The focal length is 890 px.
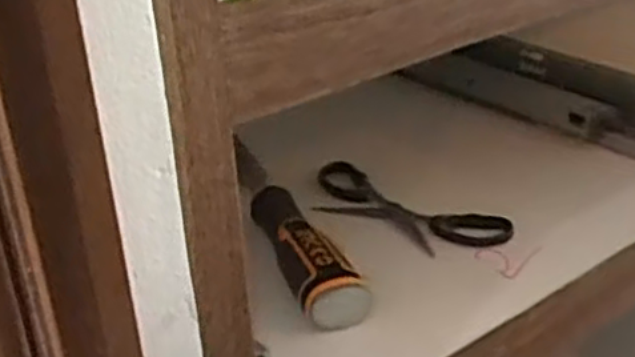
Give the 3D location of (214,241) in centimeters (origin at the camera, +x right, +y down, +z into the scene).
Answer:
(-3.9, 2.4, 34.0)

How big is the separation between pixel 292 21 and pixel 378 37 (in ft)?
0.144

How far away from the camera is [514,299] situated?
52.5 cm

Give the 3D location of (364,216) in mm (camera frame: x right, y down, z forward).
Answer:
(31, 25, 599)

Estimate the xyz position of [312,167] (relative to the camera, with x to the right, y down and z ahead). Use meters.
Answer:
(-0.004, -0.008, 0.665)

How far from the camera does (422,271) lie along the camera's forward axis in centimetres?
54.7

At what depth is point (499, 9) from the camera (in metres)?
0.397

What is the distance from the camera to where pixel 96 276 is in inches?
10.32

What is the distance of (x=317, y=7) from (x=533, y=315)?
251 millimetres

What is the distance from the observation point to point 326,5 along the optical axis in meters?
0.335

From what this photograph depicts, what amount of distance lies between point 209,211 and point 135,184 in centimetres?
4.7

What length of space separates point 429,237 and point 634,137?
0.202 meters

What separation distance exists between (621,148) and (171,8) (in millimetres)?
467

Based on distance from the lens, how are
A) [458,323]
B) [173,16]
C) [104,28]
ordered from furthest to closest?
[458,323] > [173,16] > [104,28]

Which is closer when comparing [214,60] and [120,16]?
[120,16]

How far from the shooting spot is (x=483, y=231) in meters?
0.575

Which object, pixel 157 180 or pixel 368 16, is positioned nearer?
pixel 157 180

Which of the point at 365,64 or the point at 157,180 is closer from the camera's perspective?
the point at 157,180

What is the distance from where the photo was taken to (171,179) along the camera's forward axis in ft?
0.989

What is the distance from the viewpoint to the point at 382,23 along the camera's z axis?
35.6cm

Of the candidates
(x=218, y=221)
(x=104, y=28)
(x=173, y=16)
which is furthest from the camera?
(x=218, y=221)

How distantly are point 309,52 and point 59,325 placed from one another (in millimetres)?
139

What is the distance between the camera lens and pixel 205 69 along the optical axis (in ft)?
1.027
